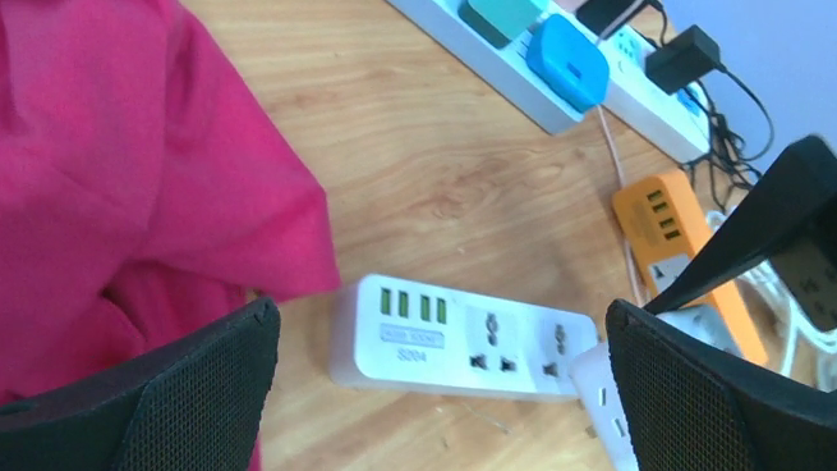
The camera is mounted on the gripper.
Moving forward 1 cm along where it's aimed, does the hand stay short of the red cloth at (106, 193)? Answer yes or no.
Yes

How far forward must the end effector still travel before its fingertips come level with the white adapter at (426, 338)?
5.3 cm

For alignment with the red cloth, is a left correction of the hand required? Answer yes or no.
Yes

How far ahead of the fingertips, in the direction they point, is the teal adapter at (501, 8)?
25.4 cm

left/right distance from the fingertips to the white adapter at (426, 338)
0.8 cm left

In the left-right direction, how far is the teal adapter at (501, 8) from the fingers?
3.4 cm right

